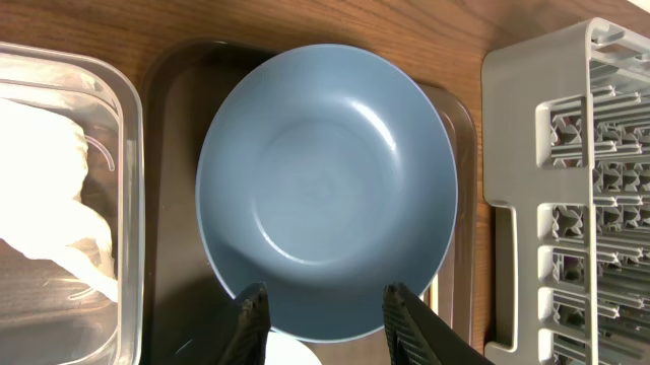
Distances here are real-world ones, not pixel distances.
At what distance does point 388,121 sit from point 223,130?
0.139m

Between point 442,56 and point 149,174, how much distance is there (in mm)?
291

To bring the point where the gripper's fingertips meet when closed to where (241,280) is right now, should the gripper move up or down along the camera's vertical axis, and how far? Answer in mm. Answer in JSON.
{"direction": "down", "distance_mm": 27}

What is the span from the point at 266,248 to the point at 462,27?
1.002 feet

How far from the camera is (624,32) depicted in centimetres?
31.0

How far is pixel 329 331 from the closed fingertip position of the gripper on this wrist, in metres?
0.137

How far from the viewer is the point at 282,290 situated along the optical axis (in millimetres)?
233

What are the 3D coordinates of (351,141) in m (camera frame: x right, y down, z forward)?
(0.021, -0.035, 0.278)

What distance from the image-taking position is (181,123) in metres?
0.222

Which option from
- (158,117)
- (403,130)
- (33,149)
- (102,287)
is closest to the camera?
(33,149)

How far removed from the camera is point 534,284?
31.4cm

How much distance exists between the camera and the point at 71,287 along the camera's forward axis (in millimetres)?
193

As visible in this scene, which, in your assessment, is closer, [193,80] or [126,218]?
[126,218]

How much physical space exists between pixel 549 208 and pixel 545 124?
0.262 feet

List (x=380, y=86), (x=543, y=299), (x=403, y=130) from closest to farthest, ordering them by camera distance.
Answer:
1. (x=380, y=86)
2. (x=403, y=130)
3. (x=543, y=299)

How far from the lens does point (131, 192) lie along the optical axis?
205mm

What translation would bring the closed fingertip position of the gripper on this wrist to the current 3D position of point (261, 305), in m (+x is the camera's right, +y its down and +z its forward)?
(-0.016, -0.002, -0.010)

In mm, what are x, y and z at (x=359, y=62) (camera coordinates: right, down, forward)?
(23, -88, 240)

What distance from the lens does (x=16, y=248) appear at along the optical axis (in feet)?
0.556

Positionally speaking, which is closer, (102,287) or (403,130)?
(102,287)

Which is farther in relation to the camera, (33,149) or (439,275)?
(439,275)

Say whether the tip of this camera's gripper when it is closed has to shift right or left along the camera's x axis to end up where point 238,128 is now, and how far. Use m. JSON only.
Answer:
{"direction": "left", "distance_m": 0.058}

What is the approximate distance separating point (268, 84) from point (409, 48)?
6.52 inches

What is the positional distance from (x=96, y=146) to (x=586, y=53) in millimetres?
378

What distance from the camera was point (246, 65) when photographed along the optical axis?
243mm

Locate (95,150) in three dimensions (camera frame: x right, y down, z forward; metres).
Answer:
(-0.139, -0.020, 0.197)

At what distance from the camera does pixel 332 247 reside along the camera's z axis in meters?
0.271
